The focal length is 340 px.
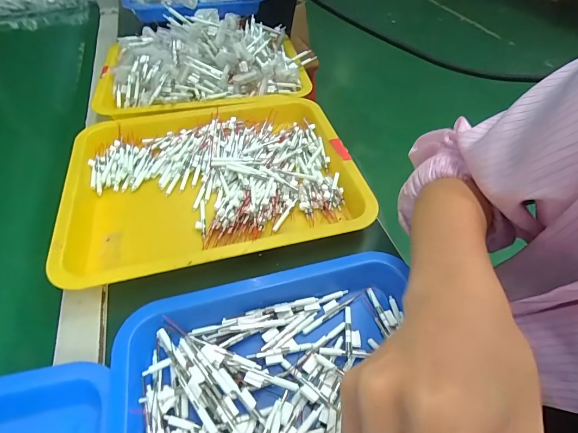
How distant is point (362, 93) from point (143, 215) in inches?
57.98

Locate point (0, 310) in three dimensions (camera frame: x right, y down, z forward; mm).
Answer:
(-699, 227, 813)

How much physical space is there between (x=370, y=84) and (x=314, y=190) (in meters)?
1.397

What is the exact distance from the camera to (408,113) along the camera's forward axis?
1599 millimetres

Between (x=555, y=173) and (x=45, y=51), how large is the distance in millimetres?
1182

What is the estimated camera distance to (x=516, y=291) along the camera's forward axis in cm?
27.9

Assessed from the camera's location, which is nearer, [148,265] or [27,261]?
[148,265]

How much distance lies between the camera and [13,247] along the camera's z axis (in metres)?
0.873

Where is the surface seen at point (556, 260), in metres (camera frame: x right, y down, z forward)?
(0.183, 0.030, 0.229)

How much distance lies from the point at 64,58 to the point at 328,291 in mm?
1067

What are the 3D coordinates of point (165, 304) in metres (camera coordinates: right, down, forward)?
(-0.105, 0.075, 0.286)

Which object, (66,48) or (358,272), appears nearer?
(358,272)

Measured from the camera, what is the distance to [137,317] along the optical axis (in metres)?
0.277

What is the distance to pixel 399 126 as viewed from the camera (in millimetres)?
1630

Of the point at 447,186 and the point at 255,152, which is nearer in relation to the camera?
the point at 447,186

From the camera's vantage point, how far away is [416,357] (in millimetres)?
128

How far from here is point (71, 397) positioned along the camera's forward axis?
0.255 m

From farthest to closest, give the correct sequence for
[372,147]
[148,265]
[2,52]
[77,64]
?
[372,147], [77,64], [2,52], [148,265]

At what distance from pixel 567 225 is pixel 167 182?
393mm

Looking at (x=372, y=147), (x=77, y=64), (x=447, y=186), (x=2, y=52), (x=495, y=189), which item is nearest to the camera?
(x=495, y=189)

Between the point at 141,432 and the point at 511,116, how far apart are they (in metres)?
0.348

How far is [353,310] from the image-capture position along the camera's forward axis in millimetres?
312

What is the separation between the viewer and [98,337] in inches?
11.77
